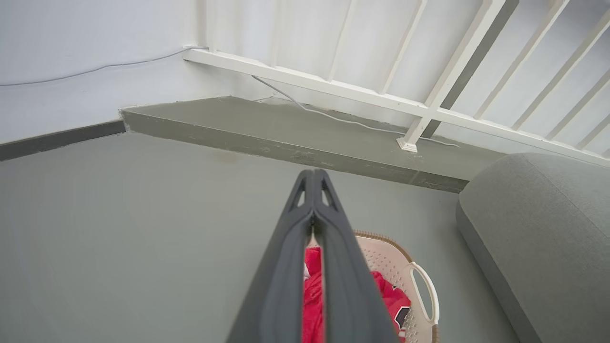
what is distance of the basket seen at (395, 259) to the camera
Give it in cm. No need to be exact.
48
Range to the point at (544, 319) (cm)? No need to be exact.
42
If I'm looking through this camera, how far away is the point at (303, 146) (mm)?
782
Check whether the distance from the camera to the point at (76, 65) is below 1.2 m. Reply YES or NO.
YES.
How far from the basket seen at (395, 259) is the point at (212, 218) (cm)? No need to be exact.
44
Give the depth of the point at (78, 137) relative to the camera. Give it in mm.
652
